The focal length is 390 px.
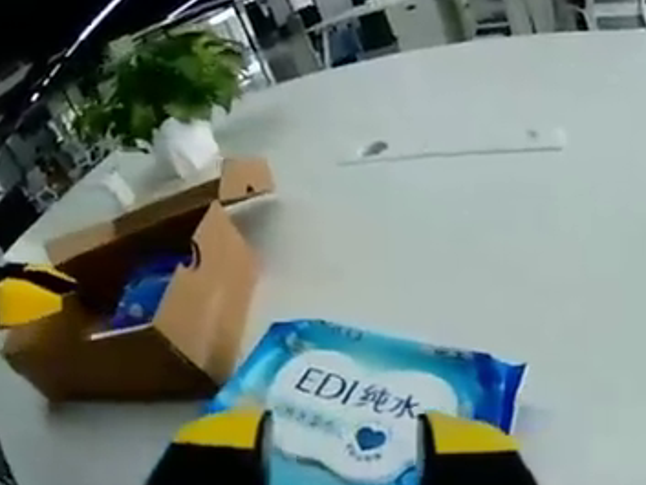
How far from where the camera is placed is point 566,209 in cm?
28.9

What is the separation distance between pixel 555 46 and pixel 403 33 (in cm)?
253.7

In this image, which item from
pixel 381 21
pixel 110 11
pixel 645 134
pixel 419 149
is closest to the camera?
pixel 645 134

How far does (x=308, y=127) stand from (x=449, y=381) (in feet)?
2.016

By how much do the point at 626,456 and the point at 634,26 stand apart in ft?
8.940

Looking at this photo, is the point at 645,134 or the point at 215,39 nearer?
the point at 645,134

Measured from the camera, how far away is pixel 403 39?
9.308 ft

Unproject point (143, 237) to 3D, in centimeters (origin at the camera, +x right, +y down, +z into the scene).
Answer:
(-19.4, -0.5, 38.5)

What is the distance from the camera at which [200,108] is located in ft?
2.295

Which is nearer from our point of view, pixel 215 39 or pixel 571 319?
pixel 571 319

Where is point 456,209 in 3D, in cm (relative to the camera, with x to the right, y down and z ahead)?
(12.7, -3.1, 35.1)

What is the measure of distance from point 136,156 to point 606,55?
145.8 centimetres

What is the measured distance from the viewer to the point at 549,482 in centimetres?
14.4

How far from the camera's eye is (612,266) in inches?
8.85

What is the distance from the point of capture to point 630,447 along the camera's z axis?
5.23 inches

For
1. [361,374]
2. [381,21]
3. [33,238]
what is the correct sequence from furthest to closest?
[381,21] > [33,238] > [361,374]

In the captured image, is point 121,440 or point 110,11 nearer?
point 121,440

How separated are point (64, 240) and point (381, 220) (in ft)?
1.456

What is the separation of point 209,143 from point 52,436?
0.656 m

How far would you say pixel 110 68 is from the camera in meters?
0.593

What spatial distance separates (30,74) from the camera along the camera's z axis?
4189mm

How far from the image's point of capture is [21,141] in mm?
4420

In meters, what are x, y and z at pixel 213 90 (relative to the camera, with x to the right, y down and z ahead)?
(-0.222, -0.301, 0.707)
